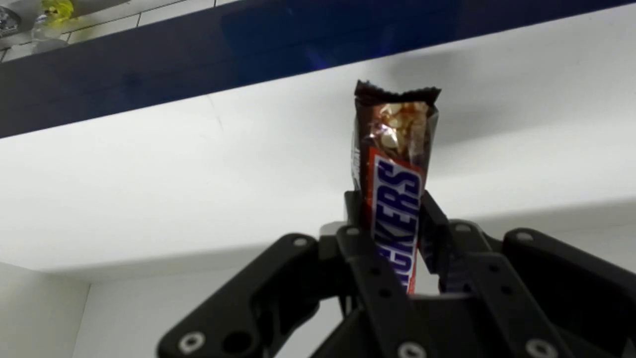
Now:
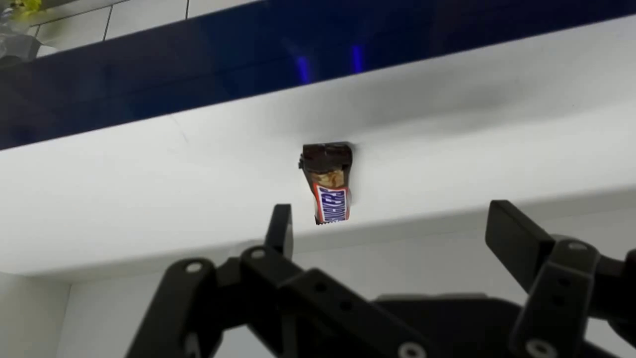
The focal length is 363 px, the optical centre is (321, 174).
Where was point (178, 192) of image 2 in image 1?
[204, 184]
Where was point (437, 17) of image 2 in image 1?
out of view
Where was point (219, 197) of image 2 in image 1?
[246, 191]
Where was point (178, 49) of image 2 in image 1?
[214, 32]
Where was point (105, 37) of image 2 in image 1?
hidden
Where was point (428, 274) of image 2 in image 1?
hidden
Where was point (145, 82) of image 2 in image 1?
[180, 64]
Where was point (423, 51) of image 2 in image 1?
[474, 28]
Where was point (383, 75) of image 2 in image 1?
[430, 54]
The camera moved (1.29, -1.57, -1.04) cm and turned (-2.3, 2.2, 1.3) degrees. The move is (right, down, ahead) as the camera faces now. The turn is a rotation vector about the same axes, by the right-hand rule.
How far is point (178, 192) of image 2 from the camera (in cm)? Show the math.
In image 1: (204, 184)
Lens distortion: small
Without the rotation = (204, 184) rotated by (2.3, -2.2, -1.3) degrees = (189, 172)
Parallax in y = 172 − 192 = -20 px
Pixels from centre = 172 − 174 = -2 px
Depth = (focal length × move down − pixels from centre × move ahead) ÷ parallax = (363 × (-1.57) − (-2) × (-1.04)) ÷ (-20) = (-569.91 − 2.08) ÷ (-20) = -571.99 ÷ (-20) = 28.6 cm
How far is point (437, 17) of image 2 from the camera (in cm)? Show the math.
In image 1: out of view, so can't triangulate
Depth ≈ 18.5 cm
